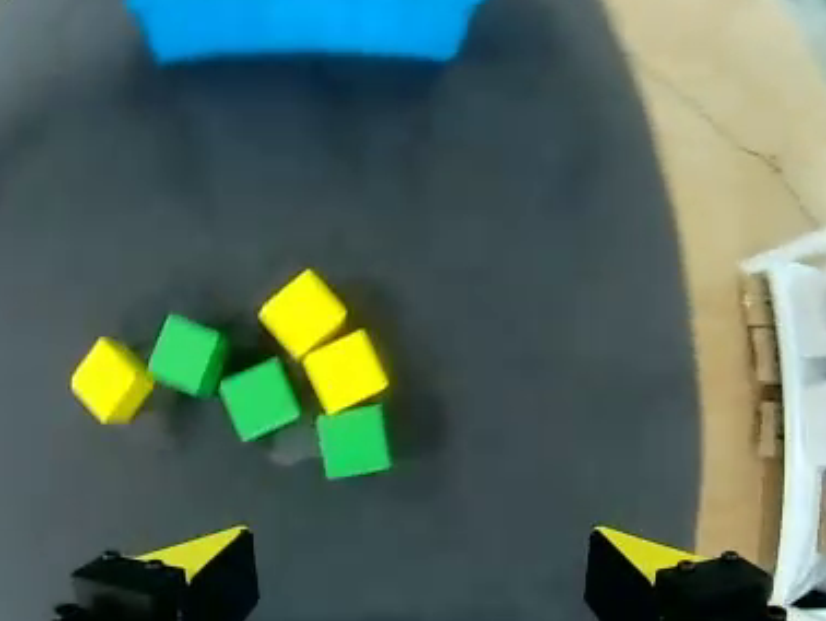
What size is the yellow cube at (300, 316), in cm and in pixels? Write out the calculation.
Actual size ~ 3.3 cm
Endpoints: (277, 337), (329, 291)
Size in pixels = sqrt((329 - 277)**2 + (337 - 291)**2) = 69 px
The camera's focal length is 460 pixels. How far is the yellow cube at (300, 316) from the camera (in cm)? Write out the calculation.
Depth = focal length * actual size / size in pixels = 460 * 3.3 / 69 = 22.0 cm
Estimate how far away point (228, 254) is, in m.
0.229
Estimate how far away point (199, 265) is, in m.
0.225
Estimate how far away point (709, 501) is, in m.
1.102
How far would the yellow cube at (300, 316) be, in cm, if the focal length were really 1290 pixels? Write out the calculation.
Depth = focal length * actual size / size in pixels = 1290 * 3.3 / 69 = 61.7 cm
